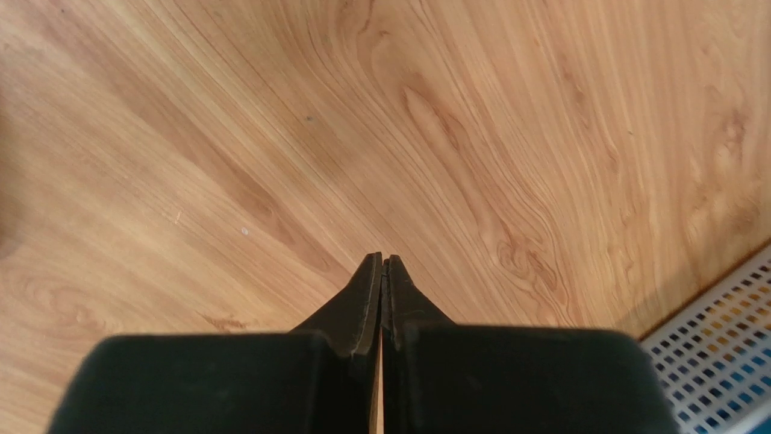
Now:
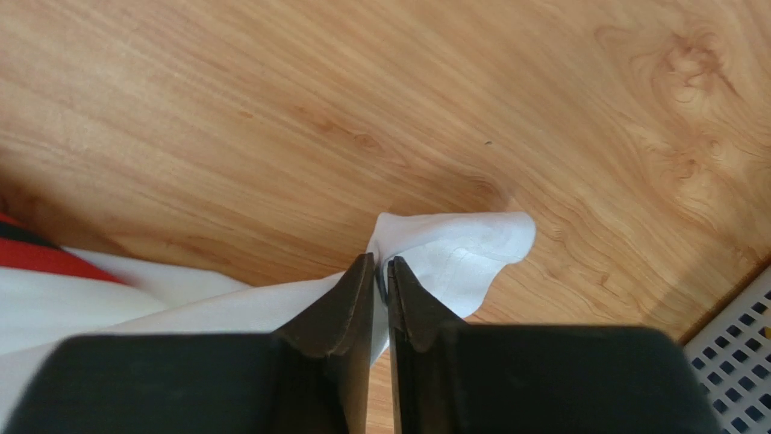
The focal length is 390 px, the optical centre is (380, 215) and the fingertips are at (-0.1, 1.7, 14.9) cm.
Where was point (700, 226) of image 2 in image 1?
[687, 247]
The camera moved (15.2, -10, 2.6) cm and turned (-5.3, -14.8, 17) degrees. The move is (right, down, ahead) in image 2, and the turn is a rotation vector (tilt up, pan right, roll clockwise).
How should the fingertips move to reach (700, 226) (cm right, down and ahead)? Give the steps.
Match in image 1: (687, 247)
Lens distortion: small
Corrected for the turn = (687, 247) rotated by (5.3, 14.8, -17) degrees = (889, 77)
Shift in x = 889 - 700 = 189 px
Pixels from centre = 889 - 380 = 509 px
Depth = (focal length · move right - pixels from centre · move ahead) / shift = (390 · 15.2 - 509 · 2.6) / 189 = (5928 - 1323.4) / 189 = 4604.6 / 189 = 24.4 cm
Right of the camera ≈ 20.3 cm
Down from the camera ≈ 0.7 cm
Offset = (right, down, depth) - fingertips = (20.3, 0.7, 24.4) - (-0.1, 1.7, 14.9) = (20.4, -1.0, 9.5) cm
Would the fingertips close on that exact spot? no
